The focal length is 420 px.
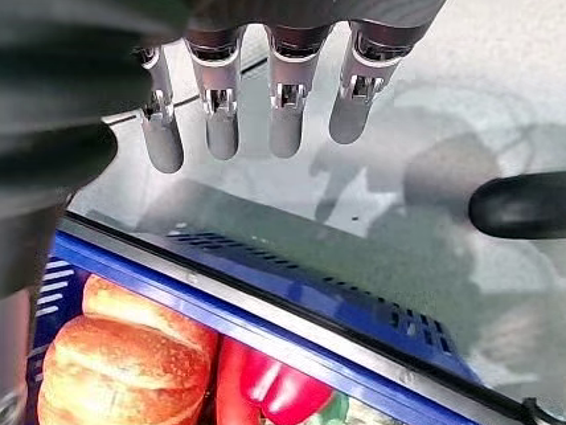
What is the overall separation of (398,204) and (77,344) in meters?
0.401

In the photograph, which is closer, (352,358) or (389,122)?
(352,358)

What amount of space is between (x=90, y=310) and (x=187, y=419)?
0.396 ft

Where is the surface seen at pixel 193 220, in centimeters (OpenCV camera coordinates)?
(-13.6, 1.1, 61.5)

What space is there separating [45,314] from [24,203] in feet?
1.203

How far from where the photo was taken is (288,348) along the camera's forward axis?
0.690ft

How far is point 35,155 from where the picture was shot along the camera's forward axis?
4.8 cm

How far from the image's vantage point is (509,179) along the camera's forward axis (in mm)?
488

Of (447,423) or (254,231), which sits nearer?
(447,423)

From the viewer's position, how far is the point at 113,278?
0.797ft

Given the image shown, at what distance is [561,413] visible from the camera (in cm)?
19.4

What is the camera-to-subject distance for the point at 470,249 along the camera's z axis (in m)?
0.518

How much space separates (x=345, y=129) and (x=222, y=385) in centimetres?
26.0

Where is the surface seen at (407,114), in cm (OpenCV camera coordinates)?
(15.1, -12.0, 54.4)

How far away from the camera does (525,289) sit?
503mm

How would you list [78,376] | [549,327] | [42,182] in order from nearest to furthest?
[42,182] < [78,376] < [549,327]

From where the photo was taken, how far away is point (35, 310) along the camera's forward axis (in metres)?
0.062

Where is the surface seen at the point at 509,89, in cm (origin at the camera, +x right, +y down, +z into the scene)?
(25.5, -13.9, 51.4)

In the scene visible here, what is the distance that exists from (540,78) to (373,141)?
0.185 meters

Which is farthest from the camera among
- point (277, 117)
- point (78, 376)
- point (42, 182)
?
point (78, 376)

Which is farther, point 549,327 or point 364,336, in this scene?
point 549,327

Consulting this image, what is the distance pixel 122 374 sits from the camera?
292mm

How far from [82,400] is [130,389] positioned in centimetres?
3.4
